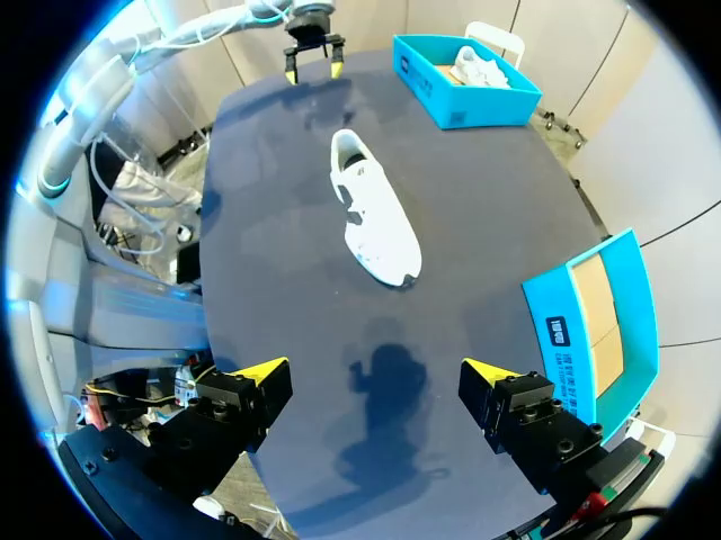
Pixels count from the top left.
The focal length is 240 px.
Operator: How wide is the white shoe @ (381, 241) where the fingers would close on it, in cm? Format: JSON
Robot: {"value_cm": 9.0}
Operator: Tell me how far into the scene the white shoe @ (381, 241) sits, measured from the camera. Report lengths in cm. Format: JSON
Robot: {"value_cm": 36.0}
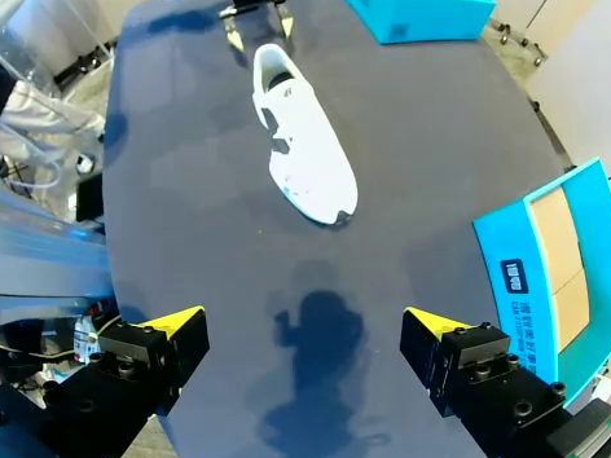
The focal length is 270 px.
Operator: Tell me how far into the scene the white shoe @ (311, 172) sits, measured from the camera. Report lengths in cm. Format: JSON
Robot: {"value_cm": 36.1}
